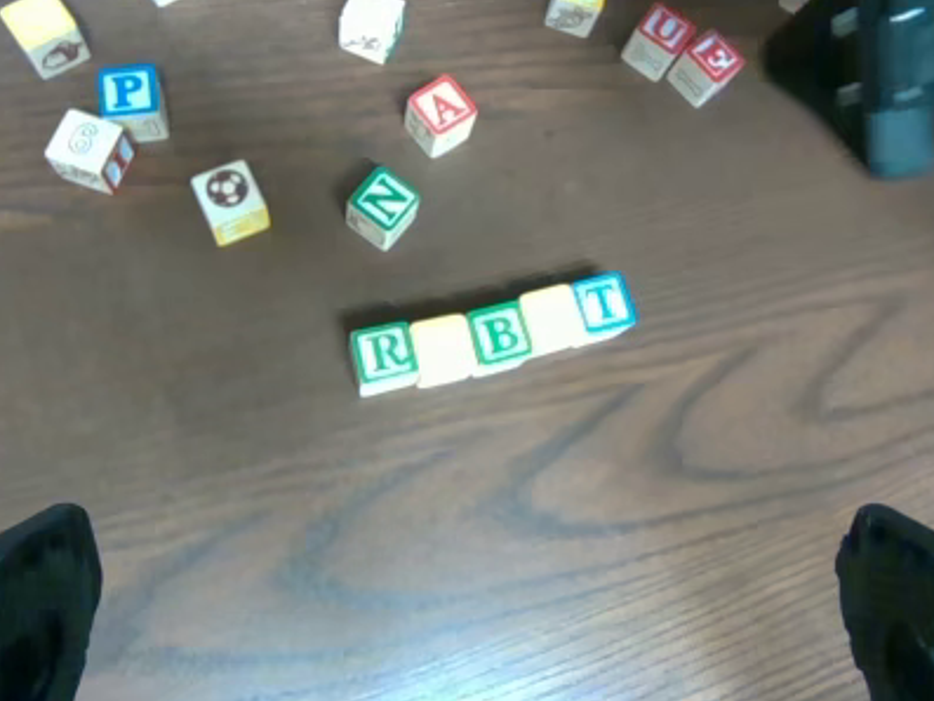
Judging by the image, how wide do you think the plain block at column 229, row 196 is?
0.029 m

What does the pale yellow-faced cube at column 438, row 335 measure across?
0.029 m

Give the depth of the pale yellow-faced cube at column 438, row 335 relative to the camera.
0.396 m

